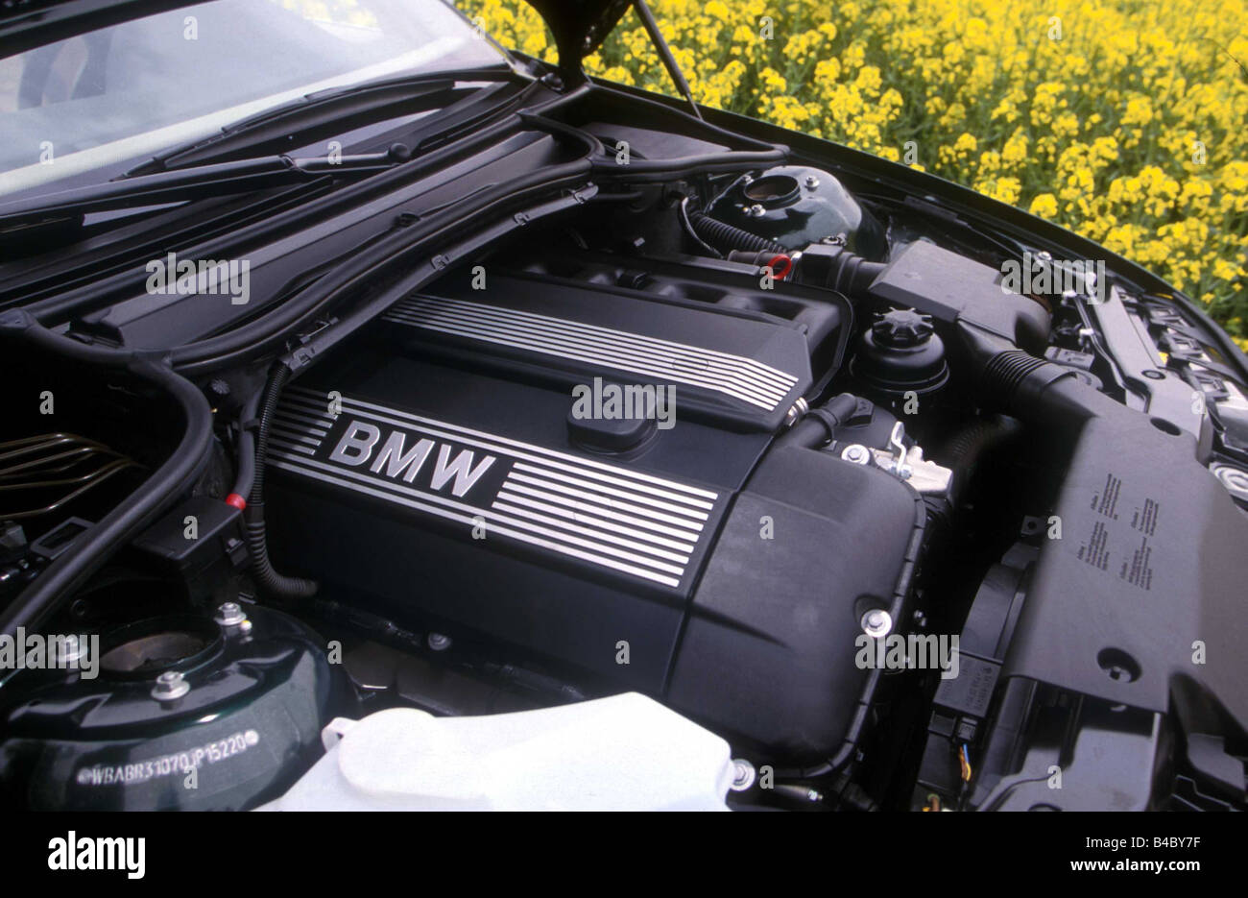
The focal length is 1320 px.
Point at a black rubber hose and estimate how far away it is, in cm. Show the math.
Location: (256, 505)
Edges: (274, 367), (274, 597)
Size in the image = 597 - 367 = 230 px
Physical size: about 20.2 cm
Depth = focal length * physical size / size in the image = 1320 * 20.2 / 230 = 115.9 cm
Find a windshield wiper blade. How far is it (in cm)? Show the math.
Location: (328, 113)
Edges: (126, 174), (508, 69)
Size in the image = sqrt((508 - 126)^2 + (174 - 69)^2) = 396 px
Physical size: about 41.4 cm
Depth = focal length * physical size / size in the image = 1320 * 41.4 / 396 = 138.0 cm
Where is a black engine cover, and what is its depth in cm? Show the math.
Location: (597, 528)
Edges: (282, 403), (897, 603)
Size in the image = sqrt((897 - 282)^2 + (603 - 403)^2) = 647 px
Physical size: about 57.6 cm
Depth = focal length * physical size / size in the image = 1320 * 57.6 / 647 = 117.5 cm
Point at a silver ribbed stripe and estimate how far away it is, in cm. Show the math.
Location: (527, 493)
Edges: (276, 421), (699, 537)
Size in the image = sqrt((699 - 276)^2 + (537 - 421)^2) = 439 px
Physical size: about 38.4 cm
Depth = focal length * physical size / size in the image = 1320 * 38.4 / 439 = 115.5 cm
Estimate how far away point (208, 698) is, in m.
0.949
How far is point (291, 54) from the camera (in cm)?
143.9
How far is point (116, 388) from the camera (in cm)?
111.7
